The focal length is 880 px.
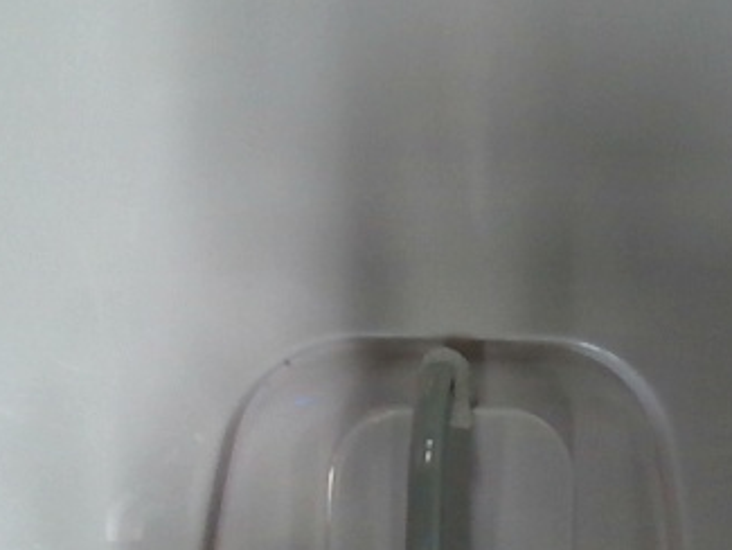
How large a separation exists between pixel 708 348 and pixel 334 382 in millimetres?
85

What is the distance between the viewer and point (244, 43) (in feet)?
0.65

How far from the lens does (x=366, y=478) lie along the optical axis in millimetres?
190

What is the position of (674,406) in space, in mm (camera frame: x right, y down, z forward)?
(70, 30, 191)

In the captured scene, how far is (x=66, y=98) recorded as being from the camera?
0.632 ft

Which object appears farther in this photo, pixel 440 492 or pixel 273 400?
pixel 273 400

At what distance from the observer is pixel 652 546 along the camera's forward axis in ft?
0.62

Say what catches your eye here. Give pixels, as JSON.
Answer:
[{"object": "thin clear handle", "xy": [429, 454]}]

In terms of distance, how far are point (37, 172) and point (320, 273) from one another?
0.06 metres

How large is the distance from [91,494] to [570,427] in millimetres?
103

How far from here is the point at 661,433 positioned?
0.626ft

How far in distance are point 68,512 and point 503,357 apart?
97 mm

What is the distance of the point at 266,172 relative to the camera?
19.6 centimetres

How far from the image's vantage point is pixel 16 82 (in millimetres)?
191

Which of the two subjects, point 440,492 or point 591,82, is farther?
point 591,82

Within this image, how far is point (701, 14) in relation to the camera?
19.8cm

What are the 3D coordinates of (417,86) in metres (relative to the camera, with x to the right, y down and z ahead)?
(0.012, -0.042, 0.198)
